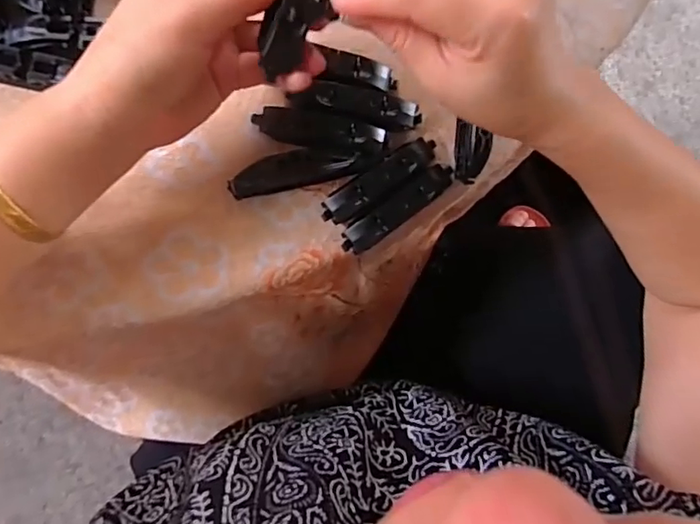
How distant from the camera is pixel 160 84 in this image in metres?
0.226

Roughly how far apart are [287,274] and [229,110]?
10.4 centimetres

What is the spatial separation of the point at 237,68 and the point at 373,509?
24.9 centimetres

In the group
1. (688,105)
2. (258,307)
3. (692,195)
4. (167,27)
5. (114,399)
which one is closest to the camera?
(167,27)

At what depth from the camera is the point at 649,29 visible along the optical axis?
1.088 m

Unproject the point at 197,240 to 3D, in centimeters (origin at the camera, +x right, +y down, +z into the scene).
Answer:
(-8.8, -1.4, 31.0)

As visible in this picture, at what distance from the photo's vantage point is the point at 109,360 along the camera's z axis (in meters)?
0.373

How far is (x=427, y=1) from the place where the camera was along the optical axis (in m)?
0.194

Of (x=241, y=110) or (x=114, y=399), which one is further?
(x=114, y=399)

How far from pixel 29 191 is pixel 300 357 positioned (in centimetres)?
22.4

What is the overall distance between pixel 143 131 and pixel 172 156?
0.063 m

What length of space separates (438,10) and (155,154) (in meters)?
0.187

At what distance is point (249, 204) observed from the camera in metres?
0.314

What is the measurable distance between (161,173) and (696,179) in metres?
0.306

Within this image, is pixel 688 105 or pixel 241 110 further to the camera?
pixel 688 105

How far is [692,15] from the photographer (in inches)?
42.10

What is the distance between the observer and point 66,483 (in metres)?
1.014

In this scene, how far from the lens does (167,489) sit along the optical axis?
0.324 metres

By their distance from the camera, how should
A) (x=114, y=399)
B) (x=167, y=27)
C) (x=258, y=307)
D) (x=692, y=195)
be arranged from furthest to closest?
1. (x=114, y=399)
2. (x=258, y=307)
3. (x=692, y=195)
4. (x=167, y=27)

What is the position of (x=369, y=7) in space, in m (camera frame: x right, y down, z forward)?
(0.008, -0.107, 0.209)

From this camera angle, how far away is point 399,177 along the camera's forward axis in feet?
1.007

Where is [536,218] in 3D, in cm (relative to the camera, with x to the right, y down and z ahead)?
(28.5, -6.9, 78.8)

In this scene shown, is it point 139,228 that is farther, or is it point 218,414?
point 218,414
